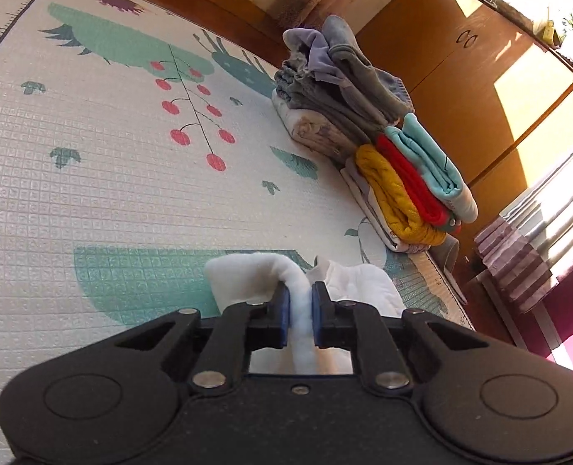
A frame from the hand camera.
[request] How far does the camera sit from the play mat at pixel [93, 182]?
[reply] 183 millimetres
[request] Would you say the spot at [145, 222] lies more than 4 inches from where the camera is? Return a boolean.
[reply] true
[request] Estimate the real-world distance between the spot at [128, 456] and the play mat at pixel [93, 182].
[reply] 194 millimetres
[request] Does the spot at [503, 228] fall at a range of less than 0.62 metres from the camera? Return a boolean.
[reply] false
